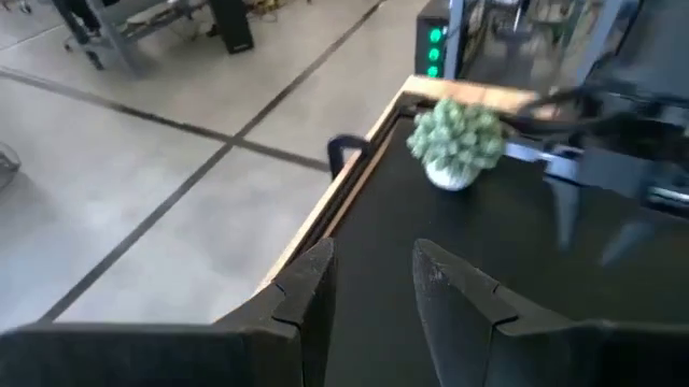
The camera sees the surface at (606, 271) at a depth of 0.5 meters.
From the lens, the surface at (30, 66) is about 3.4 meters away.
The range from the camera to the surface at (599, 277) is 0.5 meters.
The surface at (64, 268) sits 1.7 meters from the camera.
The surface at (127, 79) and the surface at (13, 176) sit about 1.2 meters from each other.
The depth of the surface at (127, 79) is 3.1 meters.
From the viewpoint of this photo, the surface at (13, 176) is 2.2 meters away.
